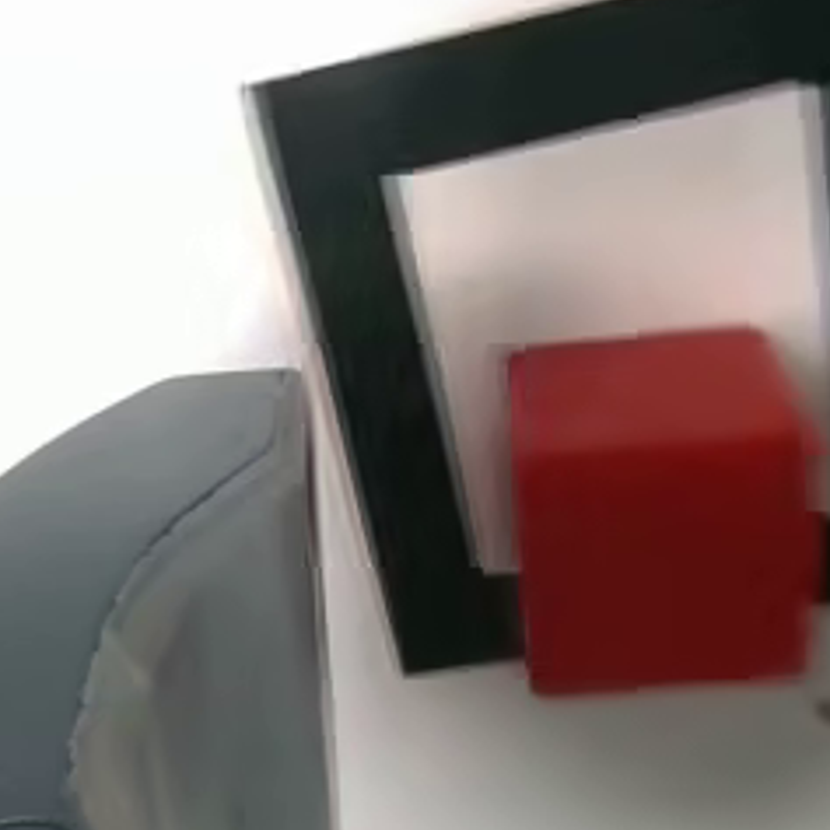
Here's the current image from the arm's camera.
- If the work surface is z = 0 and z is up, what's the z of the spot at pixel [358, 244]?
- 0 cm.
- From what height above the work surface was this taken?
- 21 cm.
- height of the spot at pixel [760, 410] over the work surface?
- 3 cm.
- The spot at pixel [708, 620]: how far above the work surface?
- 4 cm.
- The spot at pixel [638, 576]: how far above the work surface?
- 4 cm.
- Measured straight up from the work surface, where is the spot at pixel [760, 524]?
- 4 cm.
